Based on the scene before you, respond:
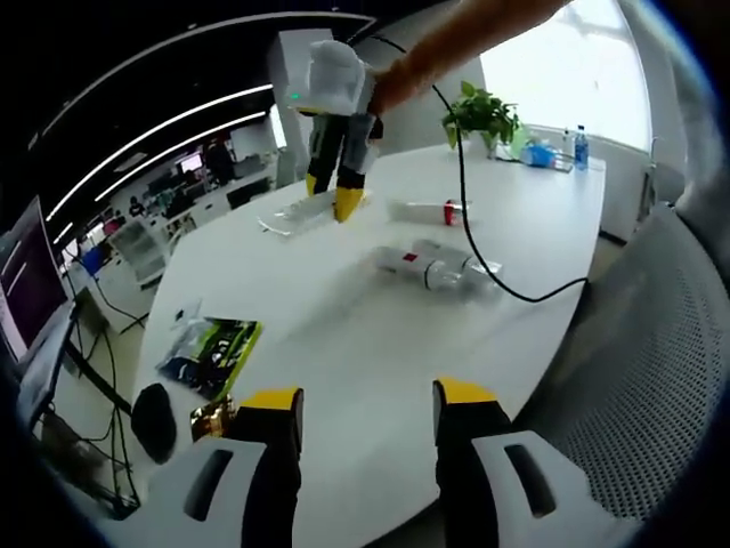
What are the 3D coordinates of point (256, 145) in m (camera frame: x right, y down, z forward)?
(-2.436, -2.786, 4.279)

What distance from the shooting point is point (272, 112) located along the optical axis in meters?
3.994

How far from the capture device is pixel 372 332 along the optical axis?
233 mm

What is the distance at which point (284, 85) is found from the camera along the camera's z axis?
2163 millimetres

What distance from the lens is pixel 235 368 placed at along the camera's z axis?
0.216m

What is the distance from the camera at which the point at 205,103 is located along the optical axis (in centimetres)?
286.0

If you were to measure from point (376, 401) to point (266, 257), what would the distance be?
350 millimetres

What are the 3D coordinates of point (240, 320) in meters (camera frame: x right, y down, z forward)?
(-0.171, 0.060, 0.285)

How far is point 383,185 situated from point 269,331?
0.567 m

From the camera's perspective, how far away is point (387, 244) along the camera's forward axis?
376 mm

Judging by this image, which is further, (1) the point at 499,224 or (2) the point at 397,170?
(2) the point at 397,170

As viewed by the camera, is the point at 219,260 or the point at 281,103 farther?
the point at 281,103

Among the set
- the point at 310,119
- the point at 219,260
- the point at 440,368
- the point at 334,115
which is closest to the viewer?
the point at 440,368

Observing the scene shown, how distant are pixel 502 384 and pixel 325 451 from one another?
145 millimetres

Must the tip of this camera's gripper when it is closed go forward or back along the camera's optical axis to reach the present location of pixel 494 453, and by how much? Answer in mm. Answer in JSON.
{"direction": "back", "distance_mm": 77}

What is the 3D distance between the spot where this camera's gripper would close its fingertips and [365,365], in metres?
0.083

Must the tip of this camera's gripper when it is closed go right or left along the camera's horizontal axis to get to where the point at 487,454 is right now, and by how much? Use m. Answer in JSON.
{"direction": "right", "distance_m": 0.036}

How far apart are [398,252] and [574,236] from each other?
1.028 feet

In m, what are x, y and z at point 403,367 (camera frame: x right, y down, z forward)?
(0.029, 0.078, 0.194)

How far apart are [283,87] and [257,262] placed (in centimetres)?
304.4

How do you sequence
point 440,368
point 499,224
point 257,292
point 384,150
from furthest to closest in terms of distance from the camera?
point 384,150
point 499,224
point 257,292
point 440,368

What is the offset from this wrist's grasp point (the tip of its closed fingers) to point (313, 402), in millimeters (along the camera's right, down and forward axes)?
(-44, 56, 54)

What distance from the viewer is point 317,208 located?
9.85 inches

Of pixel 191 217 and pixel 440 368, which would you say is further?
pixel 191 217

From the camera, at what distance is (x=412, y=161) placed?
1003mm

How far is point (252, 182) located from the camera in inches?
86.33

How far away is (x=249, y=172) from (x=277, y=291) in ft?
11.410
